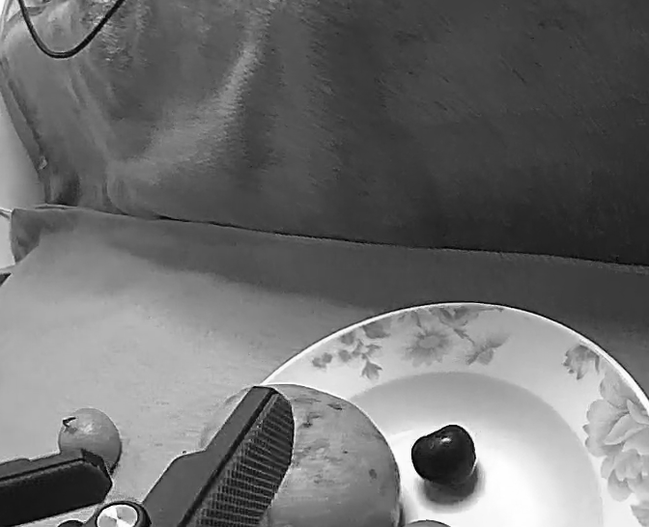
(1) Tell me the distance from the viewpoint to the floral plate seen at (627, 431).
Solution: 6.6 inches
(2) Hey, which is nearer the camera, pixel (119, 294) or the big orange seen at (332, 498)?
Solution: the big orange seen at (332, 498)
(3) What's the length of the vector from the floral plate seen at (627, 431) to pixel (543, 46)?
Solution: 5.3 inches
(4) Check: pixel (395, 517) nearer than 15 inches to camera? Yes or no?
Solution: yes
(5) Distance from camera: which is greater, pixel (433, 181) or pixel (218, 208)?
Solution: pixel (218, 208)
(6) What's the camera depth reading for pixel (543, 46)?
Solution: 7.3 inches
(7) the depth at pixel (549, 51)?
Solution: 7.3 inches
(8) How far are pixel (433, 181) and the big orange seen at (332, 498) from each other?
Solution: 5.6 inches
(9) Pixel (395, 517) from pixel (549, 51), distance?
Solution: 6.6 inches
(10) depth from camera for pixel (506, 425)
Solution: 8.3 inches
